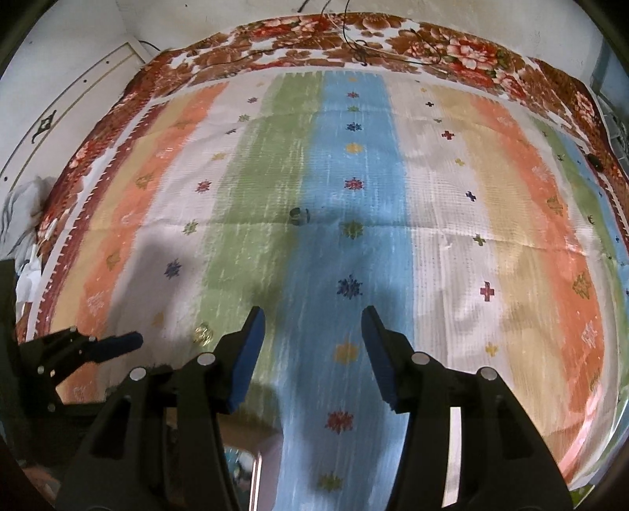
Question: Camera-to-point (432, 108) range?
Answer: around 332 millimeters

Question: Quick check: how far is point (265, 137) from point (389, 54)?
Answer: around 487 millimeters

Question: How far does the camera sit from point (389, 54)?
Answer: around 465 millimeters

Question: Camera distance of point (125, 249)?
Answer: around 256 millimeters

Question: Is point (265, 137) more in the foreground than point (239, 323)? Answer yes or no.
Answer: no

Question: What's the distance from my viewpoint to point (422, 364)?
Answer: around 73 millimeters

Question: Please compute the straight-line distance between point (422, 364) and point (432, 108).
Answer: around 429 millimeters

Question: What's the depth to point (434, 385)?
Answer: around 62 millimeters

